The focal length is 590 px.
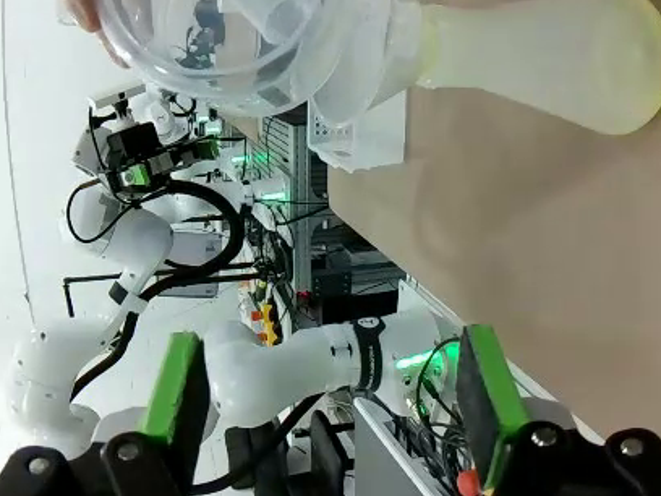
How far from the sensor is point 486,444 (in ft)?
0.395

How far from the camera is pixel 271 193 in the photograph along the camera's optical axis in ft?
7.069

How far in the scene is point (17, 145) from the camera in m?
4.464

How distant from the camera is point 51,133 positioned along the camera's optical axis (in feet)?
14.915

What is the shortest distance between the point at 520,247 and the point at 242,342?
514 millimetres

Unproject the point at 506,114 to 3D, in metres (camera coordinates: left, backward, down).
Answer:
(-0.166, -0.526, -0.123)

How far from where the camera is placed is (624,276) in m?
0.401

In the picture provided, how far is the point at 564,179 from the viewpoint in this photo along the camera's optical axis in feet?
1.508

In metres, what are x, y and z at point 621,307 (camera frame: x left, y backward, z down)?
(-0.219, -0.407, 0.047)

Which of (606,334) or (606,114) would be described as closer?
(606,114)

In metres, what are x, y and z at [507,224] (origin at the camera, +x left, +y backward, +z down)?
(-0.169, -0.545, -0.021)

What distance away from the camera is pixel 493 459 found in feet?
0.372

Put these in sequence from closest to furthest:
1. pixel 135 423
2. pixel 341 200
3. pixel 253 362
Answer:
pixel 135 423 → pixel 253 362 → pixel 341 200

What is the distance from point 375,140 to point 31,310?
506.7 cm

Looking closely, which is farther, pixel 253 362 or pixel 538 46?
pixel 253 362

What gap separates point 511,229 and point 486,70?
0.260 metres

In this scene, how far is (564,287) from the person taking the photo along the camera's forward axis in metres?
0.472

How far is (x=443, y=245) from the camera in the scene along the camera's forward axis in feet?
2.214

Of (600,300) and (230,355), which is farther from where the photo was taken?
(230,355)

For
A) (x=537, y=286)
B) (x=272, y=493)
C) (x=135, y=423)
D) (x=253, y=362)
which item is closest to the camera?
(x=135, y=423)

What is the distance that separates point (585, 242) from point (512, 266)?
11.1cm

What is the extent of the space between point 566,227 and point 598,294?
6.4 centimetres

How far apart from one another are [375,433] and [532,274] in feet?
2.456
